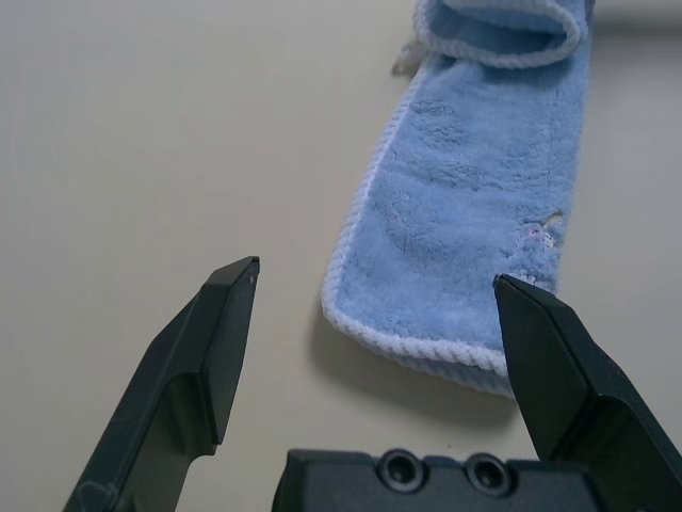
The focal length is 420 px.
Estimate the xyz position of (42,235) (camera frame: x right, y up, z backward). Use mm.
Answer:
(-189, 15, -262)

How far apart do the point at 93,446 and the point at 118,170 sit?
7.05 inches

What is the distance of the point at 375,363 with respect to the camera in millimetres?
206

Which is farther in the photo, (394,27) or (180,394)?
(394,27)

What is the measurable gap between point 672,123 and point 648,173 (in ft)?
0.16

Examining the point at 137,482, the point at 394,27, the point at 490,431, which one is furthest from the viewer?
the point at 394,27

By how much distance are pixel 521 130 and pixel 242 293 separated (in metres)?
0.21

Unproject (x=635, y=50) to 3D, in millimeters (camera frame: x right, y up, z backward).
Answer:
(214, 152, -301)

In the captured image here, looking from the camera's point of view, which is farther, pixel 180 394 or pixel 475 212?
pixel 475 212

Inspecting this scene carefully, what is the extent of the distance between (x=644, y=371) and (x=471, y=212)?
0.354 feet

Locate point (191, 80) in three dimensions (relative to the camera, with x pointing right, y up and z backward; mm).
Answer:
(-119, 142, -330)

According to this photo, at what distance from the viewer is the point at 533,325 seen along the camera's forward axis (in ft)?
0.33

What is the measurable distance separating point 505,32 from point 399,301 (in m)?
0.22

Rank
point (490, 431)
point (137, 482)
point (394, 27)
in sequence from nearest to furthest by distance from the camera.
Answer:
point (137, 482)
point (490, 431)
point (394, 27)

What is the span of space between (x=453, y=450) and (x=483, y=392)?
30 mm

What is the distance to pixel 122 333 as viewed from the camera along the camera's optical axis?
8.73 inches

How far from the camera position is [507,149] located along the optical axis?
0.790ft

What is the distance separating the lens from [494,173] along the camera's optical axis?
9.23 inches

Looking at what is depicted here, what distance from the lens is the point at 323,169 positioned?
0.874 ft

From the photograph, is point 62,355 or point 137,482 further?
point 62,355

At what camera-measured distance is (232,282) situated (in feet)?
0.35

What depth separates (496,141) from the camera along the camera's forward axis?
0.25 metres

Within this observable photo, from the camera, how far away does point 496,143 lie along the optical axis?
0.24m
